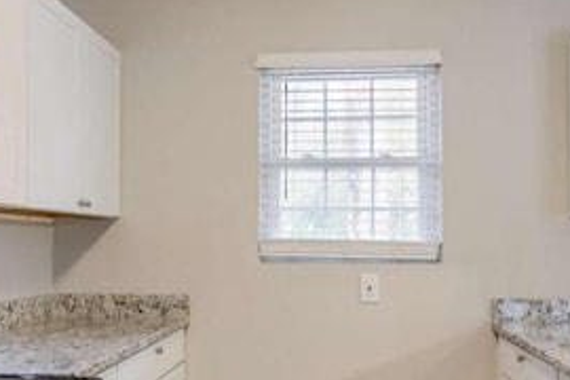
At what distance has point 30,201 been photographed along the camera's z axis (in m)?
2.06

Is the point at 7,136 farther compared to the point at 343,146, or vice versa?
the point at 343,146

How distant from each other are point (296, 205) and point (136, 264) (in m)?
0.79

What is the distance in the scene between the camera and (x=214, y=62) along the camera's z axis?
2.95 metres

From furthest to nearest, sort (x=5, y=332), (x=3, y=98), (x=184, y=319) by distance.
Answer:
(x=184, y=319), (x=5, y=332), (x=3, y=98)

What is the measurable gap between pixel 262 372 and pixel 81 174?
3.85ft

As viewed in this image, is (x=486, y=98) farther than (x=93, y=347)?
Yes

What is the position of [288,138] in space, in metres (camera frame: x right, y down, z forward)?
(0.01, -0.23, 2.94)

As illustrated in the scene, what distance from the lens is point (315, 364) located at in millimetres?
2798

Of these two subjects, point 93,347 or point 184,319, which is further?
point 184,319

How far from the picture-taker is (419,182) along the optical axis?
9.43 ft

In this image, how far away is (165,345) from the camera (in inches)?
99.9

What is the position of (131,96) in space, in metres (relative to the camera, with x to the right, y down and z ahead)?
(-0.71, -0.43, 2.97)

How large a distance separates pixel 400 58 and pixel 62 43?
1.42 m

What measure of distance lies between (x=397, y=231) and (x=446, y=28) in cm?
92

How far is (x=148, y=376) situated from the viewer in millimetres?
2275

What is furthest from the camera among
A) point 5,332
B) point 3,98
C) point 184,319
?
point 184,319

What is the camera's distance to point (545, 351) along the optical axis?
2.06 metres

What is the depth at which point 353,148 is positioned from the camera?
115 inches

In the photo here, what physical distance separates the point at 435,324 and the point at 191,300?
3.62 ft

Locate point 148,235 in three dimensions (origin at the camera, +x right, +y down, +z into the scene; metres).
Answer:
(-0.63, 0.22, 2.91)

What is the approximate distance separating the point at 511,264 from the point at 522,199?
0.29 meters

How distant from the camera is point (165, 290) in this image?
2881mm
